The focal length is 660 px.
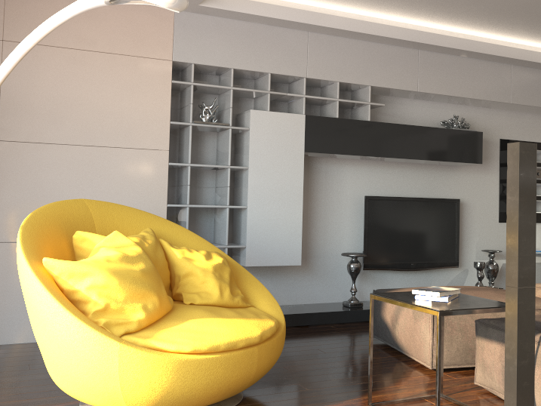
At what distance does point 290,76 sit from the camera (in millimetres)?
5650

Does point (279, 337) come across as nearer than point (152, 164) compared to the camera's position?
Yes

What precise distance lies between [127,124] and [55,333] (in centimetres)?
255

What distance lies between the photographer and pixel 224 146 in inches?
218

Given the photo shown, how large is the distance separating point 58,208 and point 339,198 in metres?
3.14

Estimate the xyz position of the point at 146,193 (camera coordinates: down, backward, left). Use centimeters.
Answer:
(-7, -520, 92)

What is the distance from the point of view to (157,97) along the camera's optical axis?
17.1 ft

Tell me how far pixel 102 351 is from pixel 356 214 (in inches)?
150

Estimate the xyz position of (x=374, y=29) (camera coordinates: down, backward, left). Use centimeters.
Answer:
(-151, -565, -90)

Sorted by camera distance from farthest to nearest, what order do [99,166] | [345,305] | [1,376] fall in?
[345,305], [99,166], [1,376]

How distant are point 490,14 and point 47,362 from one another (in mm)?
4388

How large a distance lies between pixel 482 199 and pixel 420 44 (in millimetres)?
1890

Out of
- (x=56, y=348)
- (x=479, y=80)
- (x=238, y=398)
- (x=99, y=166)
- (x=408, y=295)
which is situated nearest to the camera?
(x=56, y=348)

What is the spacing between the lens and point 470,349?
3.98 m

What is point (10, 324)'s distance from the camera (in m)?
4.88

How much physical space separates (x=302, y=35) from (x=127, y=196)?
198 centimetres

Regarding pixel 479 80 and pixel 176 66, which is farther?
pixel 479 80

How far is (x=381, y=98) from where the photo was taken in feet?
20.9

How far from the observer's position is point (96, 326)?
112 inches

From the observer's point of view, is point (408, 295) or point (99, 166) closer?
point (408, 295)

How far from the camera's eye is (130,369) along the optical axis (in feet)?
9.22

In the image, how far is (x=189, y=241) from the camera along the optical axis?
13.6ft

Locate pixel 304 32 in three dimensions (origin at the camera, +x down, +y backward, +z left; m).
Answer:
(-1.46, -5.65, -0.29)
